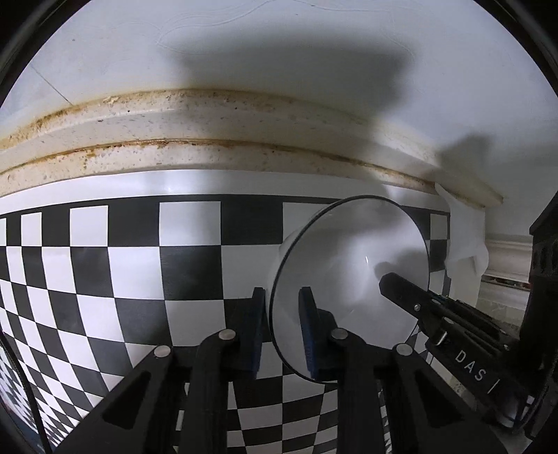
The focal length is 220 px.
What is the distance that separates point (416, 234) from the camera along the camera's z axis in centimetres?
13.7

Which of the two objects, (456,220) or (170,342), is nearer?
(170,342)

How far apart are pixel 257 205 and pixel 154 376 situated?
0.12m

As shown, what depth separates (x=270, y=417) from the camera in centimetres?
15.9

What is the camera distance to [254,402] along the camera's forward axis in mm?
153

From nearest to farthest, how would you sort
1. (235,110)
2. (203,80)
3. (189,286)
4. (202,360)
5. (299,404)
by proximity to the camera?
(202,360) → (203,80) → (235,110) → (189,286) → (299,404)

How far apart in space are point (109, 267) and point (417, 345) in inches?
13.38

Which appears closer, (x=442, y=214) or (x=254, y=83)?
(x=254, y=83)

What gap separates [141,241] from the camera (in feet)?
0.41

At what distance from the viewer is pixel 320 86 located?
0.11 metres

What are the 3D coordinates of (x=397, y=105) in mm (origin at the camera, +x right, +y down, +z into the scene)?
(86, -98, 120)

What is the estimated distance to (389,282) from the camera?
147mm

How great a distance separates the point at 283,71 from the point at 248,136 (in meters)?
0.05

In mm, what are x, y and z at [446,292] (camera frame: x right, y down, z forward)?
(226, 75, 221)

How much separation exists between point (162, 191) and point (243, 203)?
0.06 metres

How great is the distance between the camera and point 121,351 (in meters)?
0.12

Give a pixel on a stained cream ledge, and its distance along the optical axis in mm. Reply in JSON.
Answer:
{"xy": [209, 140], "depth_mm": 134}

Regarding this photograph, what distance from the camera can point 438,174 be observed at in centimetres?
19.2
